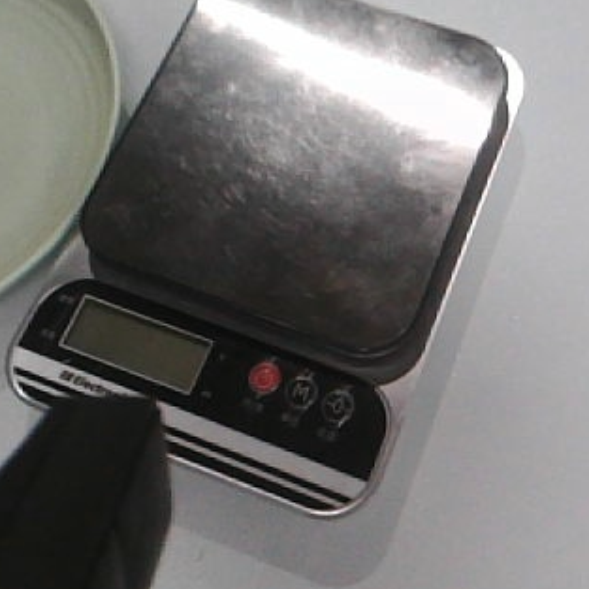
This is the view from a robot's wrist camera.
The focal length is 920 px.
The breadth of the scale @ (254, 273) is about 141 millimetres.
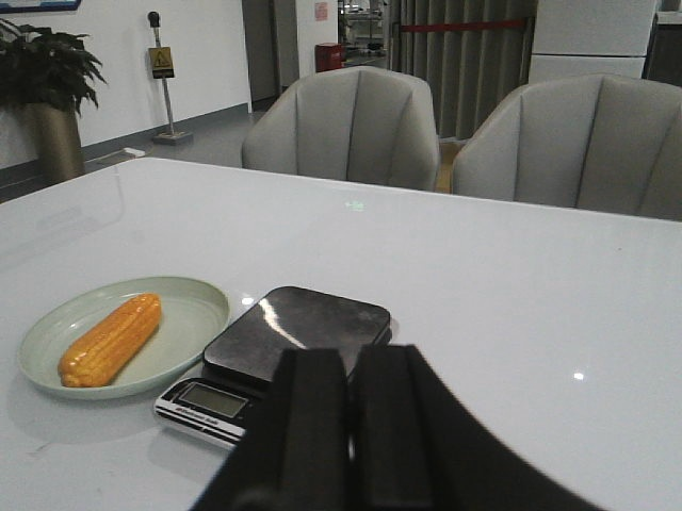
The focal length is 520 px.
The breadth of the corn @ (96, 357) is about 43 millimetres.
